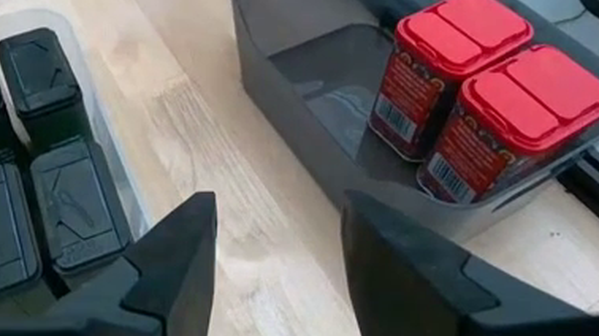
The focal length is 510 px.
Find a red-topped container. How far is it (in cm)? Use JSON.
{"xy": [468, 32], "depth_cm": 26.9}
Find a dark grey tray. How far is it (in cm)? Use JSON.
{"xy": [312, 40], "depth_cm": 38.9}
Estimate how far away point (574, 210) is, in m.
0.297
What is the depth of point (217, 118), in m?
0.342
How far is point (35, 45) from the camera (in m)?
0.263
